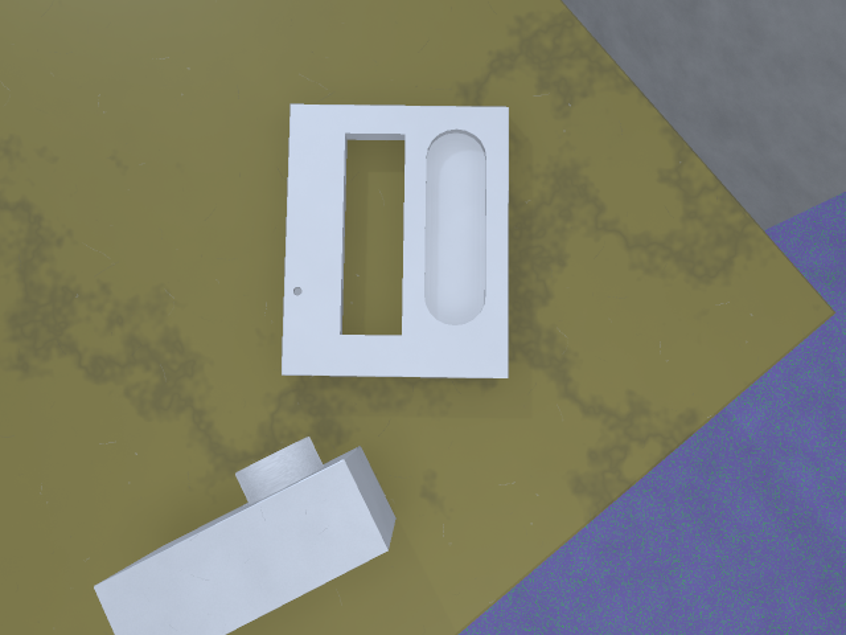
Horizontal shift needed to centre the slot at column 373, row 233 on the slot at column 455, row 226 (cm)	5.2 cm
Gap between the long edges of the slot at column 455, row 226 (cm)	3.8 cm
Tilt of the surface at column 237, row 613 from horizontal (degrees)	0°
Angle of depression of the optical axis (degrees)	84°
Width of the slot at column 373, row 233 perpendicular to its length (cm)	3.8 cm
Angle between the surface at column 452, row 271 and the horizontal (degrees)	0°
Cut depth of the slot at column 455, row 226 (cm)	0.7 cm
